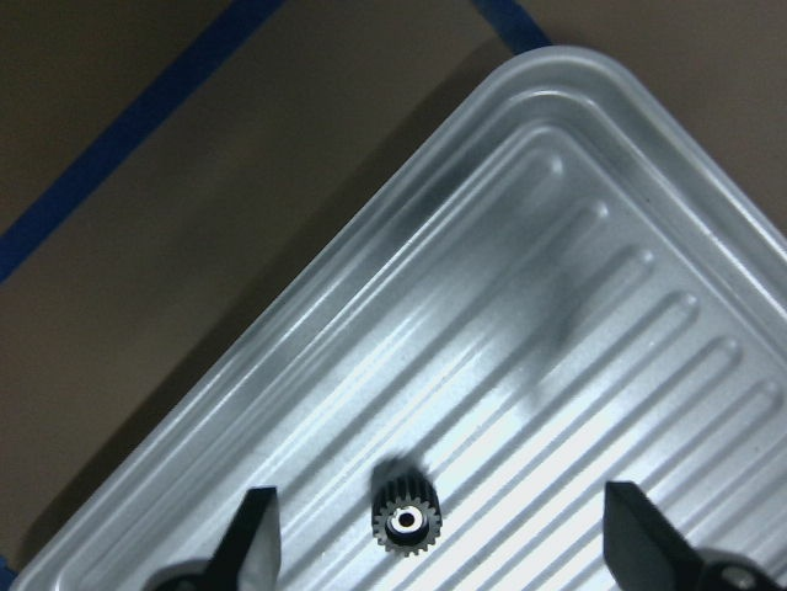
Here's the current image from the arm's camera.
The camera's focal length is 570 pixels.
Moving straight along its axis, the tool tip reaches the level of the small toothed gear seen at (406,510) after 1.4 centimetres.
